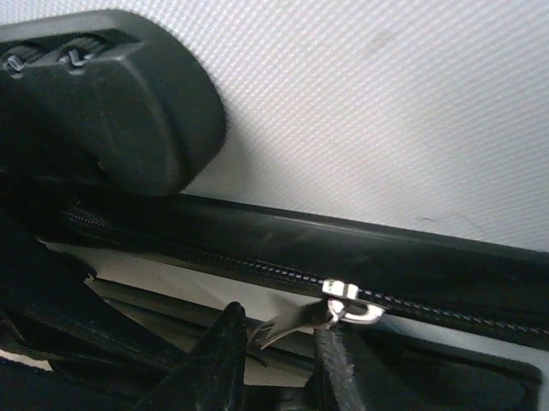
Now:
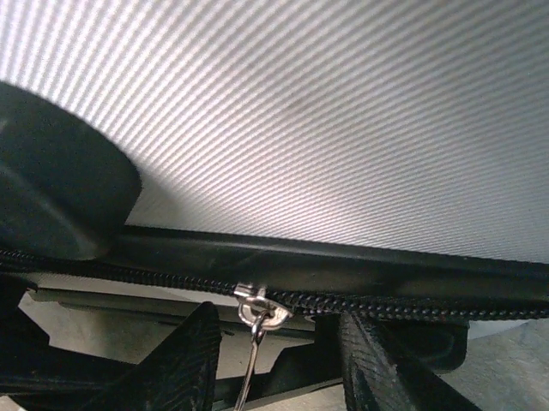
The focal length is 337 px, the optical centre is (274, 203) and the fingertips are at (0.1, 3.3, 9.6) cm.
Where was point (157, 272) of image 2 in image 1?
[210, 249]
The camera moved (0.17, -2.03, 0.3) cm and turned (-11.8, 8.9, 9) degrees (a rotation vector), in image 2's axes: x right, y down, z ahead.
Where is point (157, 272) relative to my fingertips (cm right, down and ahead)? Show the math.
Match in image 1: (210, 249)
Lens distortion: small
Without the rotation = (210, 249) rotated by (11.8, -8.9, -9) degrees = (158, 194)
Shift in y = 194 - 272 = -78 px
Pixels from centre = 194 - 203 = -9 px
Depth = (focal length * move down - pixels from centre * move ahead) / shift = (337 * (-2.03) - (-9) * 0.3) / (-78) = (-684.11 - (-2.7)) / (-78) = -681.41 / (-78) = 8.7 cm
Right of the camera = (x - centre x) * depth / focal length = (157 - 274) * 8.7 / 337 = -3.0 cm
Down from the camera = (y - centre y) * depth / focal length = (272 - 203) * 8.7 / 337 = 1.8 cm
From the fingertips = (right, down, depth) - fingertips = (-3.0, 1.8, 8.7) - (0.1, 3.3, 9.6) = (-3.1, -1.5, -0.9) cm
Between the fingers? maybe
